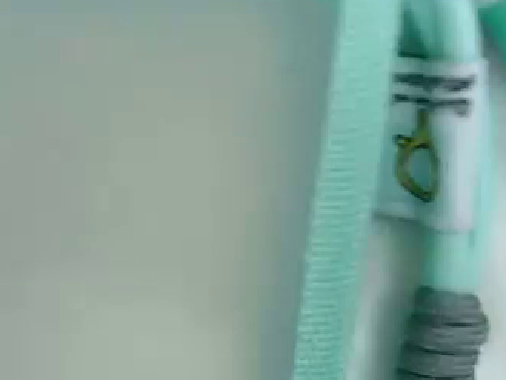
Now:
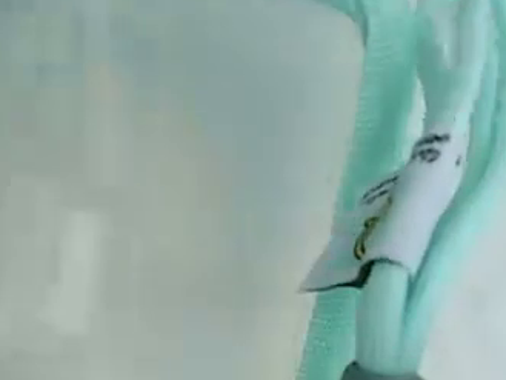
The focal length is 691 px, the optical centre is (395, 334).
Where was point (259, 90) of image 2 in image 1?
[124, 70]
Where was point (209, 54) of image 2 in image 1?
[44, 20]
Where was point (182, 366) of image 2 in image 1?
out of view
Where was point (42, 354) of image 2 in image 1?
out of view
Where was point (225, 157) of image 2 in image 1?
[87, 173]
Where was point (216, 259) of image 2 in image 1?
[94, 315]
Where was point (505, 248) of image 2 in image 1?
out of view
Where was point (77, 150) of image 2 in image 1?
out of view
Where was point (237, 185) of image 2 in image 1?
[111, 212]
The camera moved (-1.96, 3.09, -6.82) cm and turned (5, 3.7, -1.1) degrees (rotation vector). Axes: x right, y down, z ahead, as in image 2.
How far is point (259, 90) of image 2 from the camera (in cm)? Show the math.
Same point in image 1: (124, 70)
Lens distortion: small
With the camera's turn undone = (124, 70) rotated by (-5, -3.7, 1.1) degrees = (85, 125)
Parallax in x = 85 - 259 = -174 px
Pixels from centre = 85 - 395 = -310 px
Depth = (focal length · move right - pixels from centre · move ahead) / parallax = (691 · (-1.96) - (-310) · (-6.82)) / (-174) = (-1354.36 - 2114.2) / (-174) = -3468.56 / (-174) = 19.9 cm
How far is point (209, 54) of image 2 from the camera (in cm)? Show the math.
Same point in image 1: (44, 20)
Lens distortion: small
With the camera's turn undone = (44, 20) rotated by (-5, -3.7, 1.1) degrees = (5, 74)
Parallax in x = 5 - 209 = -204 px
Pixels from centre = 5 - 395 = -390 px
Depth = (focal length · move right - pixels from centre · move ahead) / parallax = (691 · (-1.96) - (-390) · (-6.82)) / (-204) = (-1354.36 - 2659.8) / (-204) = -4014.16 / (-204) = 19.7 cm
